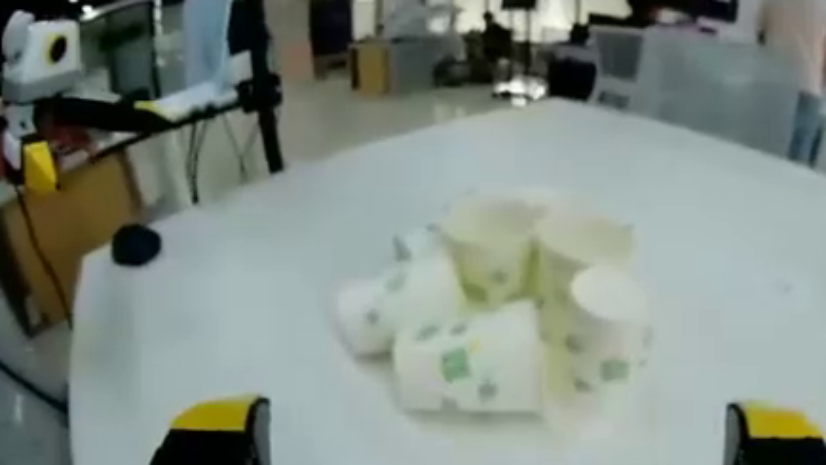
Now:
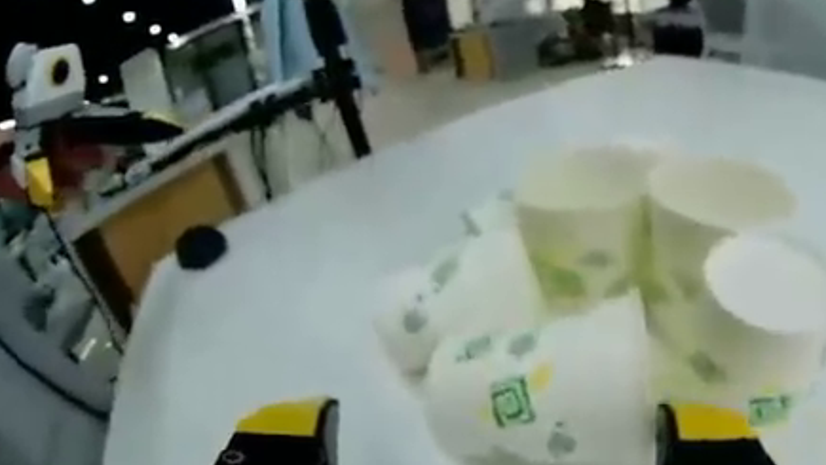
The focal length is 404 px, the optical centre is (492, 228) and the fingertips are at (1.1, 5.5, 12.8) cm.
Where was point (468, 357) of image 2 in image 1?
[423, 338]
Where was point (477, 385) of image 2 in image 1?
[432, 355]
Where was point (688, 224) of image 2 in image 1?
[561, 258]
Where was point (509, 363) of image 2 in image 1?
[453, 339]
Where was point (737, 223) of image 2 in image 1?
[593, 259]
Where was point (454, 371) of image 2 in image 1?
[414, 347]
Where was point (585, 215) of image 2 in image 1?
[492, 247]
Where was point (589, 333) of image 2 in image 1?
[502, 321]
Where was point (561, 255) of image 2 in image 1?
[473, 273]
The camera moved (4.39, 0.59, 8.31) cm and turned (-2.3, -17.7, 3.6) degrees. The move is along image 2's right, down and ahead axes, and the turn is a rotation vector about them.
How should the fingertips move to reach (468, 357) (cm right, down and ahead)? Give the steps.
In image 1: (423, 338)
Lens distortion: small
Corrected for the turn = (423, 338) rotated by (2.3, 17.7, -3.6) degrees = (555, 321)
Shift in x = 555 - 468 = 87 px
Pixels from centre = 555 - 492 = 63 px
Depth = (focal length * move right - pixels from centre * move ahead) / shift = (404 * 4.39 - 63 * 8.31) / 87 = (1773.56 - 523.53) / 87 = 1250.03 / 87 = 14.4 cm
Right of the camera ~ -0.9 cm
Down from the camera ~ 4.8 cm
Offset = (right, down, depth) - fingertips = (-0.9, 4.8, 14.4) - (1.1, 5.5, 12.8) = (-2.0, -0.7, 1.6) cm
Would closing now pinch that exact spot? no
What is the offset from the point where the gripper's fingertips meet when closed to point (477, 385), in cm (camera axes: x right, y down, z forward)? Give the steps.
In image 1: (432, 355)
Lens distortion: small
Corrected for the turn = (432, 355) rotated by (2.3, 17.7, -3.6) degrees = (565, 337)
Shift in x = 565 - 477 = 88 px
Pixels from centre = 565 - 492 = 73 px
Depth = (focal length * move right - pixels from centre * move ahead) / shift = (404 * 4.39 - 73 * 8.31) / 88 = (1773.56 - 606.63) / 88 = 1166.93 / 88 = 13.3 cm
Right of the camera ~ -0.5 cm
Down from the camera ~ 5.4 cm
Offset = (right, down, depth) - fingertips = (-0.5, 5.4, 13.3) - (1.1, 5.5, 12.8) = (-1.6, -0.1, 0.5) cm
Would closing now pinch that exact spot? yes
